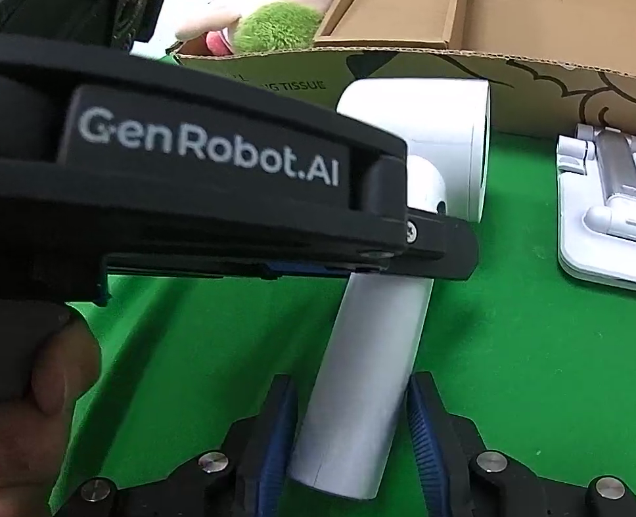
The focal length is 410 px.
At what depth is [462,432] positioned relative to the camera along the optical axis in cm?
8.4

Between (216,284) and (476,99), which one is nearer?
(476,99)

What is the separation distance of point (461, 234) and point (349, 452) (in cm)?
7.0

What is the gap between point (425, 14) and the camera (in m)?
0.219

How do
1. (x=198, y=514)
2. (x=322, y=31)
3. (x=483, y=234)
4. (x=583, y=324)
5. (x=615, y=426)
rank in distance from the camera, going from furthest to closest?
(x=322, y=31) > (x=483, y=234) > (x=583, y=324) > (x=615, y=426) > (x=198, y=514)

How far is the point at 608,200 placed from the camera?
0.147 meters

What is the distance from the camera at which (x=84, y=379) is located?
0.079 metres

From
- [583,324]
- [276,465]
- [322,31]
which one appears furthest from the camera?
[322,31]

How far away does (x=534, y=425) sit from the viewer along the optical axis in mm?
116

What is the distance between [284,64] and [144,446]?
0.728 feet

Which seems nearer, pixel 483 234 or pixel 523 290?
pixel 523 290

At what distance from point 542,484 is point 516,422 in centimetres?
6.4

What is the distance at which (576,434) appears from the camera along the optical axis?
109 mm

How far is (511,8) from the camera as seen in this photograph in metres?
0.271

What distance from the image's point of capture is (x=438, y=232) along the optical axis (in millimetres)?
105

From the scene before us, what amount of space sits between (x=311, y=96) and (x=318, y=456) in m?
0.226

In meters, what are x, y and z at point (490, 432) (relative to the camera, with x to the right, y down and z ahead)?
(0.058, 0.059, 0.119)

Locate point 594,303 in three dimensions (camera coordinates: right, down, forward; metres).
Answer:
(0.115, 0.018, 0.139)

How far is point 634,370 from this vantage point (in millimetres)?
115

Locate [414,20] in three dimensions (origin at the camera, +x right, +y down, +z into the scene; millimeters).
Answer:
(57, -152, 218)

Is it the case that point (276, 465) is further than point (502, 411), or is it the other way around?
point (502, 411)

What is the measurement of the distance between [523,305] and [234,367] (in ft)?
0.400
